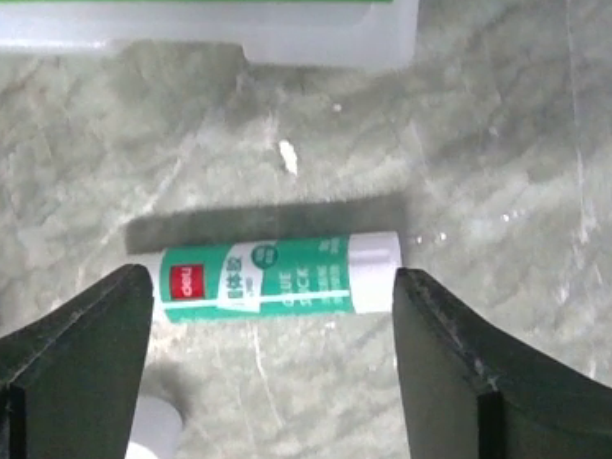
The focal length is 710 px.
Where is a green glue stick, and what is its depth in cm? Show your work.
Location: (299, 276)
Opposite edges: (266, 241), (271, 316)
Size in the image = sqrt((271 - 266)^2 + (316 - 241)^2) = 75 px
True size ≈ 1.9 cm
Depth = focal length * true size / size in the image = 710 * 1.9 / 75 = 18.0 cm
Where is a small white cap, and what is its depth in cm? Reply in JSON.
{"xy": [155, 440], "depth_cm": 20.3}
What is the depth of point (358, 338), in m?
0.20
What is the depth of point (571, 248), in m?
0.18
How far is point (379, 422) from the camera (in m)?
0.21
